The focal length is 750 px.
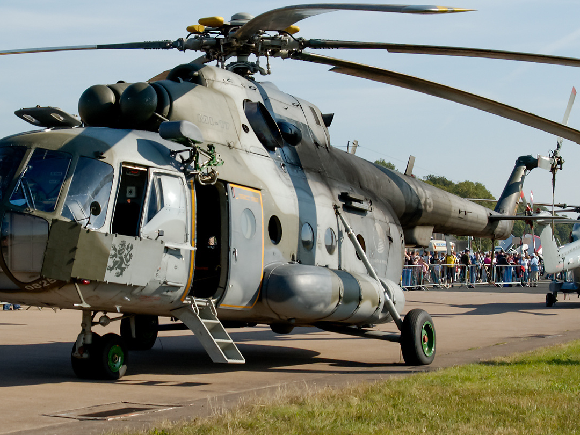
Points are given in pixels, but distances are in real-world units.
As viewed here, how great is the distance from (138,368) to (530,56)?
644 cm

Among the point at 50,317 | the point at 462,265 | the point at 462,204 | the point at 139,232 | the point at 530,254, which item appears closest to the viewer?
the point at 139,232

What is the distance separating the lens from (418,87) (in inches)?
409

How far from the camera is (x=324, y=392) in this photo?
772 centimetres

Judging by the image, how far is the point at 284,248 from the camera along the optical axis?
10.2 m

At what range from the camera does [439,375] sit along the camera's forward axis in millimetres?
9101

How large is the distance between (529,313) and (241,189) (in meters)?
14.3

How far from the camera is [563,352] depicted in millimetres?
11368

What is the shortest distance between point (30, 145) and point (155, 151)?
4.55 ft

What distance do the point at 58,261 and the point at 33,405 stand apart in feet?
4.66

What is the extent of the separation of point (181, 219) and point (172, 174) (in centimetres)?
54

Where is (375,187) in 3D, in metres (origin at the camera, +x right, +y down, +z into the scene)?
(1.47, -0.51, 12.94)

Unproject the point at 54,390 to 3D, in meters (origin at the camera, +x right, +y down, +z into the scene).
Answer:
(-2.56, 1.88, 8.14)

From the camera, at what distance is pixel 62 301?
313 inches

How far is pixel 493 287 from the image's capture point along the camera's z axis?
3679cm

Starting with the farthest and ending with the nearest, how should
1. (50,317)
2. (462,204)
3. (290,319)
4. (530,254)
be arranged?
(530,254) > (50,317) > (462,204) > (290,319)

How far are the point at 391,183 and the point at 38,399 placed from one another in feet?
24.9

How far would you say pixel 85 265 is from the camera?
7.67 meters

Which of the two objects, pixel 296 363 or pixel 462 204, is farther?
pixel 462 204

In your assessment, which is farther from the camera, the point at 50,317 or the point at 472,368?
the point at 50,317

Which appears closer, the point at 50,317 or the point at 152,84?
the point at 152,84

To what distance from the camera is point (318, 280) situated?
380 inches

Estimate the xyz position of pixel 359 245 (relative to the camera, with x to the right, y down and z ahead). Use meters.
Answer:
(1.04, 0.41, 11.22)
